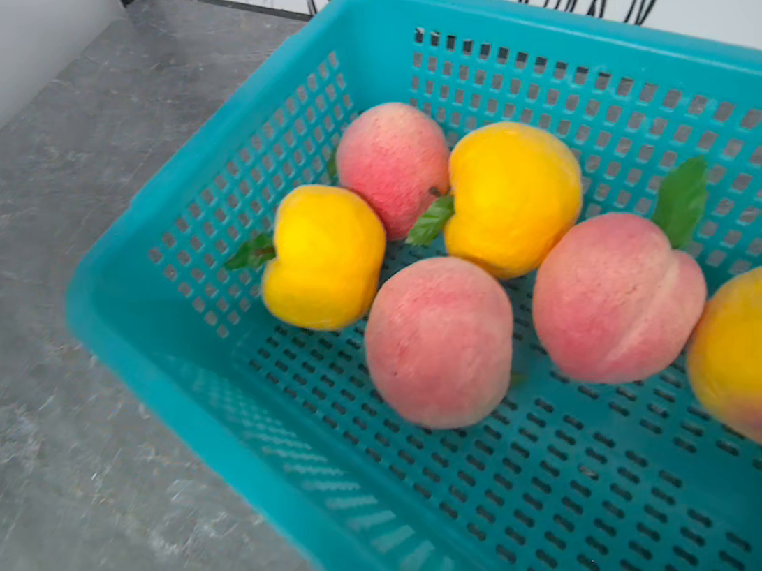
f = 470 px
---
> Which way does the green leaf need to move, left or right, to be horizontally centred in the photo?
left
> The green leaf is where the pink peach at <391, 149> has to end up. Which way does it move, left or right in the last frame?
right
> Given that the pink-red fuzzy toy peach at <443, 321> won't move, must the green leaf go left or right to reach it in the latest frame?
left
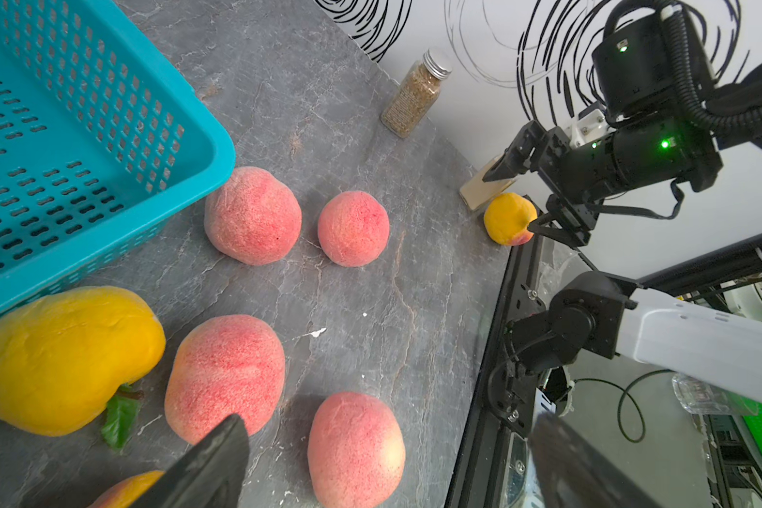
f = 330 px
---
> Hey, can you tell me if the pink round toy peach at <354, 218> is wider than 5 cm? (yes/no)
yes
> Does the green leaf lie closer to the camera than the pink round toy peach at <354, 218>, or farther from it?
closer
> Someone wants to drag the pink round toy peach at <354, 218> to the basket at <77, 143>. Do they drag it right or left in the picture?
left
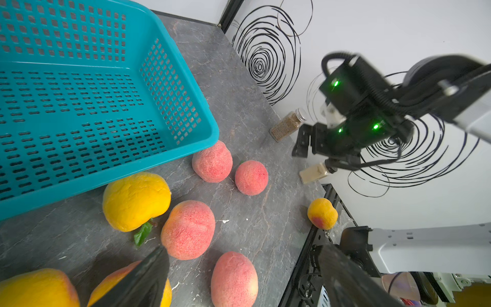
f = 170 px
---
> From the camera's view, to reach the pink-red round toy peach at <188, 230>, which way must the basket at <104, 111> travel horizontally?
right
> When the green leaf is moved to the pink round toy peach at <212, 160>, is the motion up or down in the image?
up
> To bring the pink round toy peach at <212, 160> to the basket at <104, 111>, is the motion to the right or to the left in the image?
left
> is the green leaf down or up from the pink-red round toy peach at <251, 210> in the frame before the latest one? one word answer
down
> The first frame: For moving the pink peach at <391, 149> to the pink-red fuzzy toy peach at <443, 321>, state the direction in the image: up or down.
down
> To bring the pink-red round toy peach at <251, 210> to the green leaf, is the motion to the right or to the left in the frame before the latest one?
left
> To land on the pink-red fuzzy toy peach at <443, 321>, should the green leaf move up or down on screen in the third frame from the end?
down
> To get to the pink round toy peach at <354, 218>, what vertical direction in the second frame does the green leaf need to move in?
up
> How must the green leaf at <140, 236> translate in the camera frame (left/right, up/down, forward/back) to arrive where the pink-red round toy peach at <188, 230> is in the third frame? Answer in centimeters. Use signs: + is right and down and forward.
(7.0, -1.1, -1.1)
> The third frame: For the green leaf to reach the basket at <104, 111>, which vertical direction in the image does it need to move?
up
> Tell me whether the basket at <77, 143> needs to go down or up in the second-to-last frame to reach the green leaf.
down
